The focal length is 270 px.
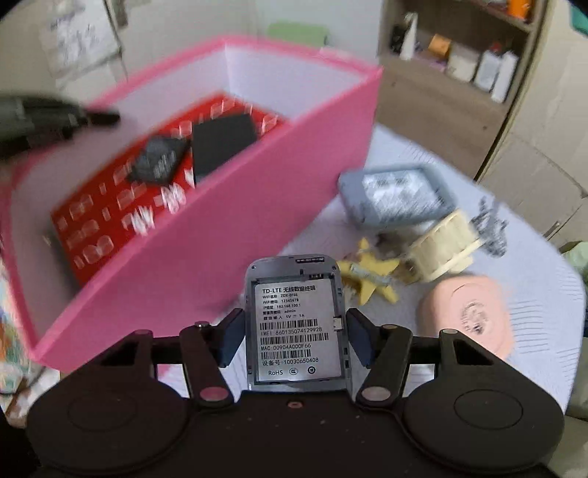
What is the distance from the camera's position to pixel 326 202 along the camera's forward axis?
0.248 metres

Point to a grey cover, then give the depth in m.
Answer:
(396,198), 0.216 m

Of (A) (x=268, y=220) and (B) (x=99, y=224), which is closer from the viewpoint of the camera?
(A) (x=268, y=220)

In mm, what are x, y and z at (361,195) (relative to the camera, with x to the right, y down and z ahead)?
(55, -36, 217)

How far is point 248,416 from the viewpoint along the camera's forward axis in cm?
5.1

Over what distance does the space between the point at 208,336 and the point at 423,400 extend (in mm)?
81

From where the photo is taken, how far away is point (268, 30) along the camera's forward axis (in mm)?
1267

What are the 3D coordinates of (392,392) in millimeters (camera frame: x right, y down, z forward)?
(25, 38, 57)

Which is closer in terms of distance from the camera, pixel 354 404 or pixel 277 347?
pixel 354 404

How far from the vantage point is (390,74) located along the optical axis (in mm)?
817

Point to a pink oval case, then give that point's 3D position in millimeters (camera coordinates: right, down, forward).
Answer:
(467, 312), at (125, 52, 164)

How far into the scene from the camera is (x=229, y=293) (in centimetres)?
19.6

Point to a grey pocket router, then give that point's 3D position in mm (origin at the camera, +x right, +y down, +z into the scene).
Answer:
[297,294], at (2, 28, 139)

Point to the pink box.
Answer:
(238,220)

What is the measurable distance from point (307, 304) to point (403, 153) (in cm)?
24.3

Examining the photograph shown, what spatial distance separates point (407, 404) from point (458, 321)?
5.64 inches

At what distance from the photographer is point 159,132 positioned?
0.274 m

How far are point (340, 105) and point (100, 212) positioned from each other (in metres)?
0.228

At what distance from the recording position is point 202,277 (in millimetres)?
155

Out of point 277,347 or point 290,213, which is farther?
point 290,213

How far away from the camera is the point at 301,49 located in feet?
0.718
